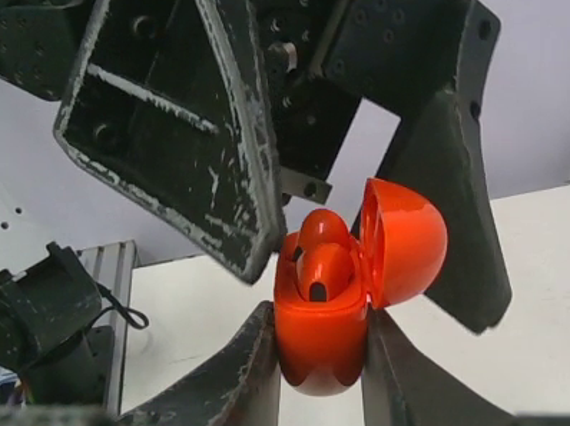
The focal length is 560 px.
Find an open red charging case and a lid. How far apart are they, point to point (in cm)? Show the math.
Open red charging case: pixel (324, 316), depth ≈ 11.2 cm
Lid: pixel (406, 246), depth ≈ 11.3 cm
Gap in the image plane ≈ 2.2 cm
Depth gap = 11.3 - 11.2 = 0.1 cm
Total distance = sqrt(gap in the image plane^2 + depth gap^2) = sqrt(2.2^2 + 0.1^2) = 2.2 cm
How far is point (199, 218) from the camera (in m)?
0.123
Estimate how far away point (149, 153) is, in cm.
14.5
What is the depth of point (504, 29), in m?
0.786
